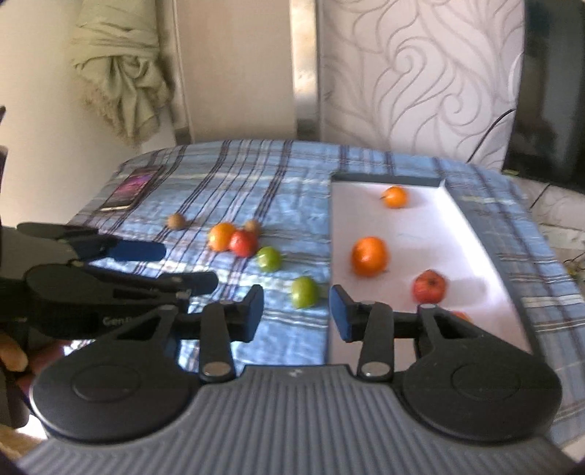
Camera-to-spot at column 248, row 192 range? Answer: 41.8 cm.
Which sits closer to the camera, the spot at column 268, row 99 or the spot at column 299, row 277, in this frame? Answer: The spot at column 299, row 277.
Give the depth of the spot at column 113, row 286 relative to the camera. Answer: 10.8 cm.
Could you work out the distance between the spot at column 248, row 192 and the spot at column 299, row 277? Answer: 21.0 cm.
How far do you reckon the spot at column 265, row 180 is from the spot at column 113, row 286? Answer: 35.6 cm.
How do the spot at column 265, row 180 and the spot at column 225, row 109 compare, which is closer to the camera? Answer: The spot at column 265, row 180.
